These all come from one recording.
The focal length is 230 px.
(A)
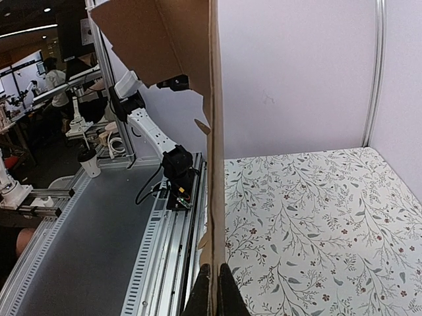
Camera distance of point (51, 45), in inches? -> approx. 133.8 inches
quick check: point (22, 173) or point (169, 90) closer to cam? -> point (169, 90)
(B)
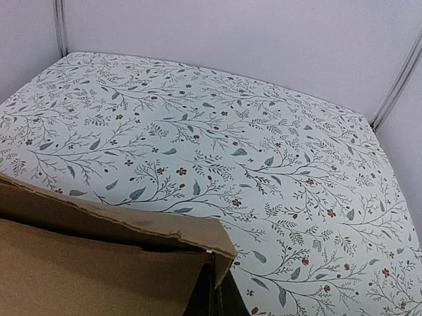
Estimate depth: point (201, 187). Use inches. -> approx. 14.2 inches
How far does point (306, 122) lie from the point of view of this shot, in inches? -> approx. 21.6 inches
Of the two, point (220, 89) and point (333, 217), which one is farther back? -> point (220, 89)
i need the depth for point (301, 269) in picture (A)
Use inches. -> approx. 17.4 inches
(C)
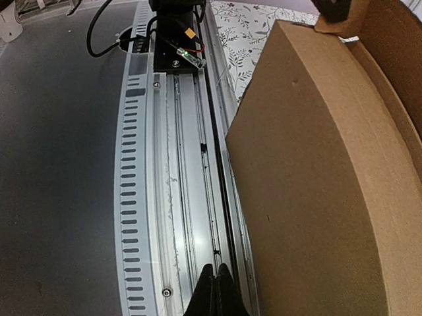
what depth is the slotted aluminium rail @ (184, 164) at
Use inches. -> approx. 10.7 inches
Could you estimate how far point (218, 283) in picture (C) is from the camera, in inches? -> approx. 2.9 inches
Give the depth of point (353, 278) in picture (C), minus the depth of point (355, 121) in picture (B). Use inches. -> -21.1 inches
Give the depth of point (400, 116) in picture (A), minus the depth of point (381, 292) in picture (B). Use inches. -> 13.4 inches
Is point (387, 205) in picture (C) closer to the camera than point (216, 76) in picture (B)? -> yes
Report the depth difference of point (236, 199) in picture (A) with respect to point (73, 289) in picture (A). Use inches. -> approx. 9.2 inches
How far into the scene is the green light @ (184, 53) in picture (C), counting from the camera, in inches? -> approx. 12.7 inches
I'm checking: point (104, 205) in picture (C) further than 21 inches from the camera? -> no
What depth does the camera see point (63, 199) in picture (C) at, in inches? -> approx. 9.2 inches
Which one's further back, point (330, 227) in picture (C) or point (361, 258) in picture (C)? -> point (330, 227) in picture (C)
